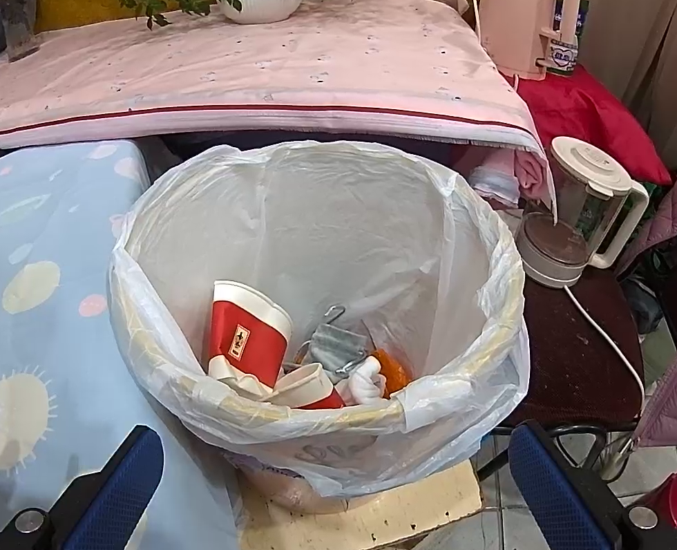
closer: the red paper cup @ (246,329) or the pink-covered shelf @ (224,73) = the red paper cup
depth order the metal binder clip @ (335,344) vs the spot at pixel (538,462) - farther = the metal binder clip @ (335,344)
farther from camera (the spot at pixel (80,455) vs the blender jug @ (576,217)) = the blender jug @ (576,217)
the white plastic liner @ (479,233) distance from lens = 0.276 metres
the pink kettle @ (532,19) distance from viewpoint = 0.585 metres
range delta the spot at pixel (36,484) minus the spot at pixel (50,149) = -0.258 metres
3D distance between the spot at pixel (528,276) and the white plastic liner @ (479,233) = 0.423 metres
